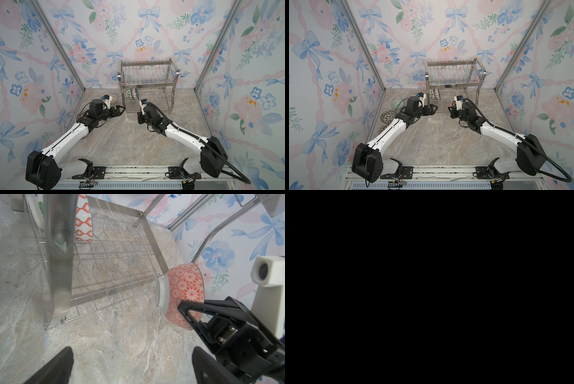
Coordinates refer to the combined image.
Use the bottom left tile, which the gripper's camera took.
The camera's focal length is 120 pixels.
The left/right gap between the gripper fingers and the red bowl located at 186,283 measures 8.3 cm to the right.
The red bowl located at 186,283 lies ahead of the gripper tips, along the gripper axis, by 10.8 cm.
